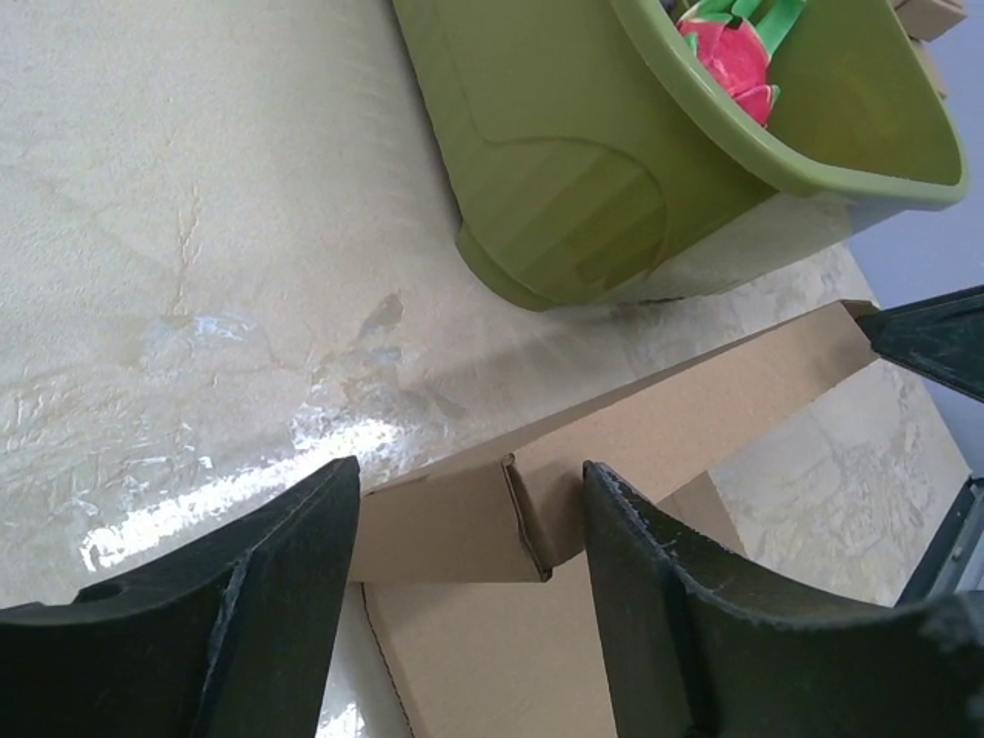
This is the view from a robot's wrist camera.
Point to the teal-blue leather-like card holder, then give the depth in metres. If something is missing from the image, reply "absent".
absent
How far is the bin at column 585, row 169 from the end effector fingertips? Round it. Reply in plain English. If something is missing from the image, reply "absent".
I'd put it at 0.15 m.
